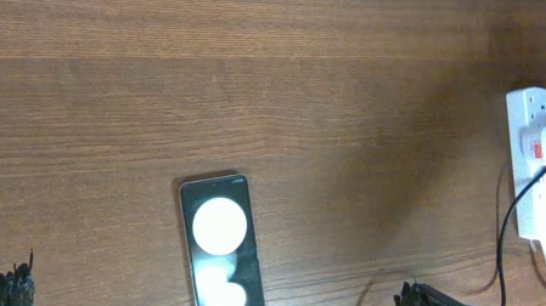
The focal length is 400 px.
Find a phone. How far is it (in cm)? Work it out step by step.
Position in the image: (213, 197)
Edge pixels: (190, 266), (257, 257)
Apparent size = √((257 - 190)² + (266 - 257)²) = 68 px
Actual size ≈ 6.9 cm
Depth = focal length × actual size / apparent size = 400 × 6.9 / 68 = 40.6 cm
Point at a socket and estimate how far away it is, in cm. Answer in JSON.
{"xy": [529, 101], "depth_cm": 52.9}
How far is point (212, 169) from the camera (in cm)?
40.0
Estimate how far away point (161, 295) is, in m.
0.375
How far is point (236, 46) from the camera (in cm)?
41.5
